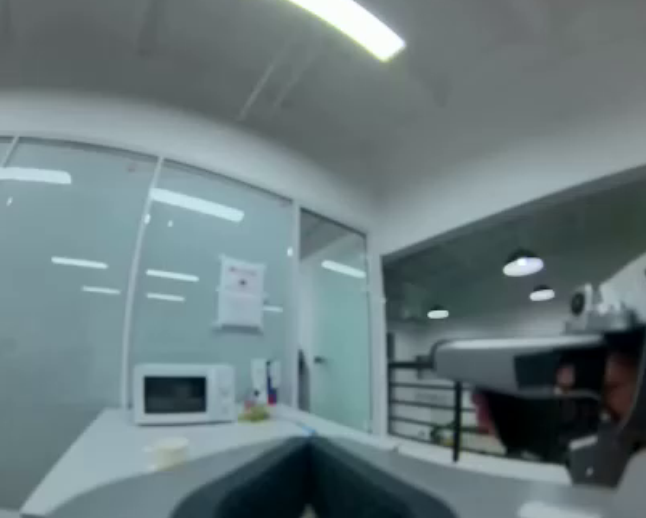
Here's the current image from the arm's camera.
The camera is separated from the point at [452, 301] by five hundred forty-eight centimetres.
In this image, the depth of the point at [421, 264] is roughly five hundred fifteen centimetres.
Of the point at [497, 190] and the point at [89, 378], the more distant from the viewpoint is the point at [497, 190].
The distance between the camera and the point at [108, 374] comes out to eighty-nine centimetres.
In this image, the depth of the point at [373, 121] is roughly two hundred seventy-five centimetres.
